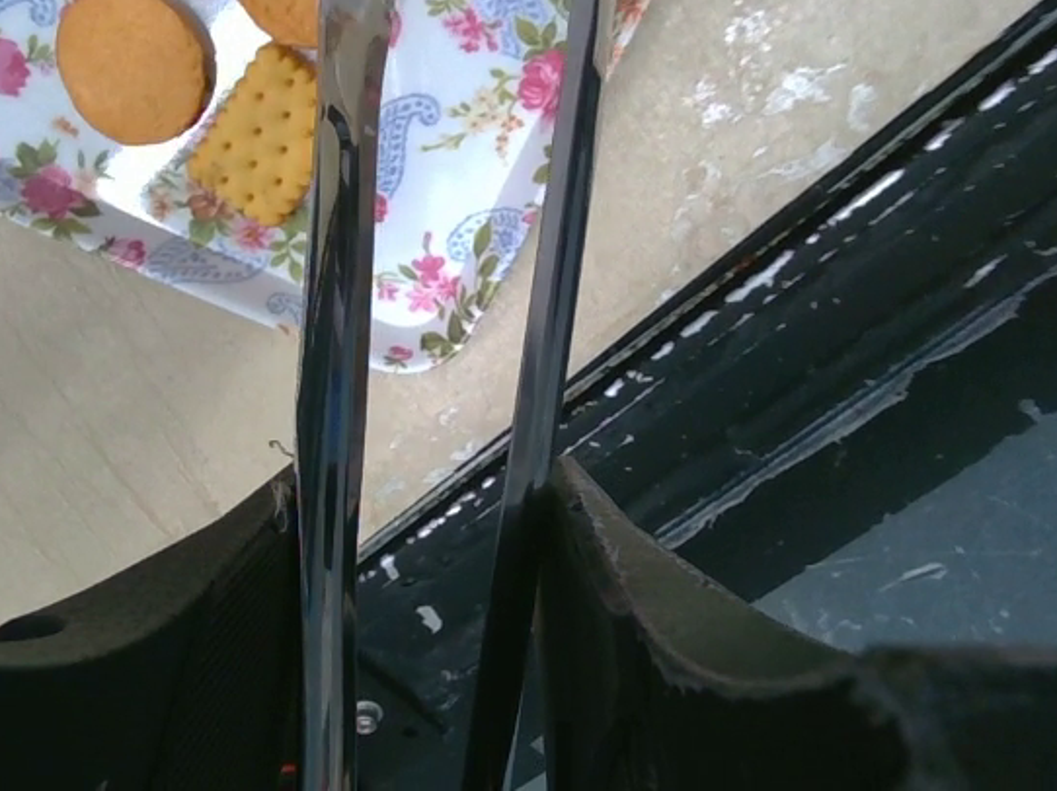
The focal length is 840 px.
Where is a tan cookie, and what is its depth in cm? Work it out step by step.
Position in the image: (131, 61)
Opposite edges: (57, 64), (205, 64)
Size in pixels = 205 - 57 = 148 px
Actual size ≈ 4.1 cm
Depth = focal length * actual size / size in pixels = 840 * 4.1 / 148 = 23.3 cm
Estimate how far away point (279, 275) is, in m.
0.27
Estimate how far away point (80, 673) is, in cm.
5.2
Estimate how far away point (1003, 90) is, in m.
0.25
